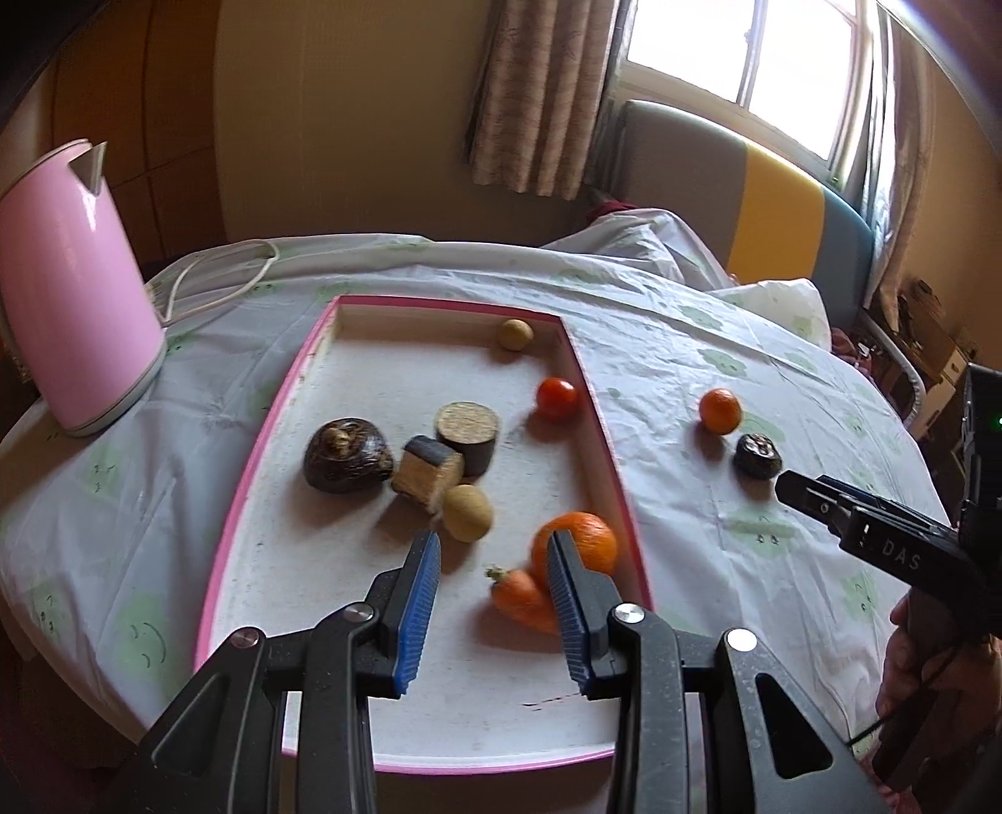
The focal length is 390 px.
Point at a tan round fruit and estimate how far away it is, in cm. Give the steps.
Location: (466, 513)
Edges: (454, 487), (479, 538)
Apparent span = sqrt((479 - 454)^2 + (538 - 487)^2) = 57 px
Actual span ≈ 2.7 cm
Depth = focal length * actual span / apparent span = 390 * 2.7 / 57 = 18.5 cm
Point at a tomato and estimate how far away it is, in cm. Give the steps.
Location: (557, 397)
Edges: (558, 377), (558, 424)
Apparent span = 424 - 377 = 47 px
Actual span ≈ 3.0 cm
Depth = focal length * actual span / apparent span = 390 * 3.0 / 47 = 24.9 cm
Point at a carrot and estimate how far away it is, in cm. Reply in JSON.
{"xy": [519, 597], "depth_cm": 15.1}
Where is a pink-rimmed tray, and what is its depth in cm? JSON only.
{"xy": [263, 438], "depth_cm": 17.3}
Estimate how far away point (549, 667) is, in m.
0.148
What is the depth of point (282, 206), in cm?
111.0
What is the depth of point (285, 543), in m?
0.167
